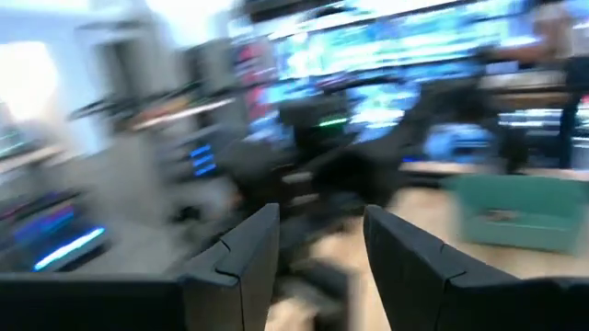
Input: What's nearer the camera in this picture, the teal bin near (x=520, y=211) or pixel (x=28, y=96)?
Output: the teal bin near (x=520, y=211)
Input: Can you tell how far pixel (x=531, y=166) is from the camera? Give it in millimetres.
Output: 637 mm
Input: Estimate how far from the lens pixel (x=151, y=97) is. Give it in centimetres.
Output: 354.7 cm
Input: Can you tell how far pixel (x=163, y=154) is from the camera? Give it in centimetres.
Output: 336.9 cm
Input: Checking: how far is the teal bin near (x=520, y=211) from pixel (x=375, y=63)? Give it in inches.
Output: 133.2 in
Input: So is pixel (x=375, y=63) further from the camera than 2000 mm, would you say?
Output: yes
